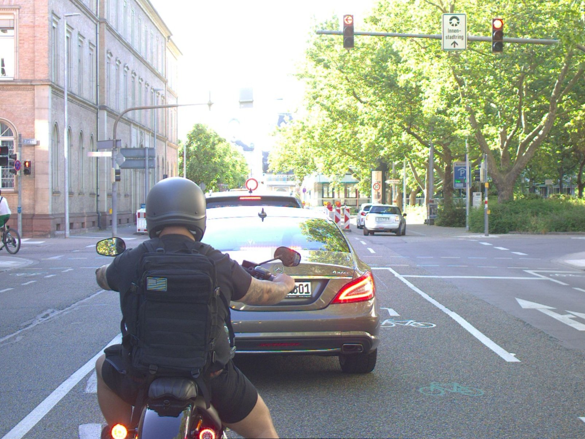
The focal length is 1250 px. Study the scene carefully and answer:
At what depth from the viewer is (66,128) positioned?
50524mm

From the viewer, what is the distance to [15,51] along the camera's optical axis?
54299 millimetres

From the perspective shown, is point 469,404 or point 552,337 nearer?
point 469,404

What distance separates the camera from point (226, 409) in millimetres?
5069

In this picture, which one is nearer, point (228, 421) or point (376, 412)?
point (228, 421)

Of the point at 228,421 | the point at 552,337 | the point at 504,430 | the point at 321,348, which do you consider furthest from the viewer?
the point at 552,337

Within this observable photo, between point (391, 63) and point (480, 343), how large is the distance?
189 ft

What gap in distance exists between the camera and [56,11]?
4821 cm

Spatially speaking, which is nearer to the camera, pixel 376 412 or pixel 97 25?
pixel 376 412

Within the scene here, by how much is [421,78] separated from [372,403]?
52.0 m

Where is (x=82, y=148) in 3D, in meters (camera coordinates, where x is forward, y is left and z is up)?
(53.87, 9.05, 3.03)

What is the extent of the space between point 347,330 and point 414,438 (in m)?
1.75

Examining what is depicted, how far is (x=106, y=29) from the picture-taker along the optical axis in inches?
2354

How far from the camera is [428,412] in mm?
8945

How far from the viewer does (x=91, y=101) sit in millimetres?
55307

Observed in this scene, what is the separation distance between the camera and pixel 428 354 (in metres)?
12.2

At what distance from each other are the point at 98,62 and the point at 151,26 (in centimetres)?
1875

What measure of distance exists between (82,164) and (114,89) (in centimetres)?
797

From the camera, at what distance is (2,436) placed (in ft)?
26.7

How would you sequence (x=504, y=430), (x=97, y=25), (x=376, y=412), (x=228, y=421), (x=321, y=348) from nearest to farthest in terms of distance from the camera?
1. (x=228, y=421)
2. (x=504, y=430)
3. (x=376, y=412)
4. (x=321, y=348)
5. (x=97, y=25)

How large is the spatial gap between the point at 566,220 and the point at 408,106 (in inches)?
747

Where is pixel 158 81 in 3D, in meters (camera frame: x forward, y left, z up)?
(78.62, 8.43, 8.63)

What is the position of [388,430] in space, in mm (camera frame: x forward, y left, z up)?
(8241, -633, -1377)
